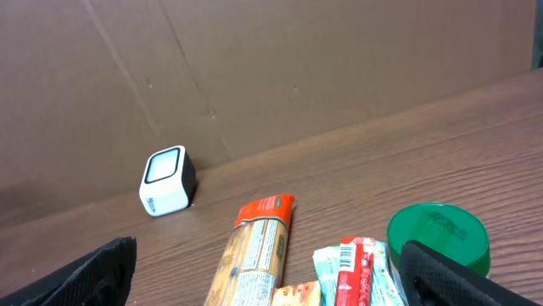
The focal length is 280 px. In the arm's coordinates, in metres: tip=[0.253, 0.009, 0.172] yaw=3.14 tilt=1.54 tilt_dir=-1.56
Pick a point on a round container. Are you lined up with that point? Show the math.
Round container: pixel (438, 224)
Spot straight below the gripper: below the picture
Gap right in the picture ~ 0.098 m
Gap up in the picture ~ 0.089 m
Picture right, in the arm's axes = (cos(yaw), sin(yaw)) = (cos(3.14), sin(3.14)) = (-1.000, 0.002)
Picture up, in the arm's axes = (-sin(yaw), cos(yaw)) = (-0.002, -1.000)
Move = gap right * picture right + gap up * picture up = 0.098 * (-1.000, 0.002) + 0.089 * (-0.002, -1.000) = (-0.098, -0.089) m
Goal = tip + move = (0.253, 0.009) + (-0.098, -0.089) = (0.155, -0.080) m
Distance to move = sqrt((-0.098)**2 + (-0.089)**2) = 0.132 m
Lined up (within 0.02 m)? 0.132 >= 0.02, so no
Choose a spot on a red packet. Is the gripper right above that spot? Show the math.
Red packet: pixel (357, 246)
Spot straight below the gripper: below the picture
Gap right in the picture ~ 0.040 m
Gap up in the picture ~ 0.131 m
Picture right, in the arm's axes = (cos(yaw), sin(yaw)) = (cos(3.14), sin(3.14)) = (-1.000, 0.002)
Picture up, in the arm's axes = (-sin(yaw), cos(yaw)) = (-0.002, -1.000)
Move = gap right * picture right + gap up * picture up = 0.040 * (-1.000, 0.002) + 0.131 * (-0.002, -1.000) = (-0.040, -0.131) m
Goal = tip + move = (0.253, 0.009) + (-0.040, -0.131) = (0.213, -0.122) m
Distance to move = sqrt((-0.040)**2 + (-0.131)**2) = 0.137 m
Lined up (within 0.02 m)? 0.137 >= 0.02, so no
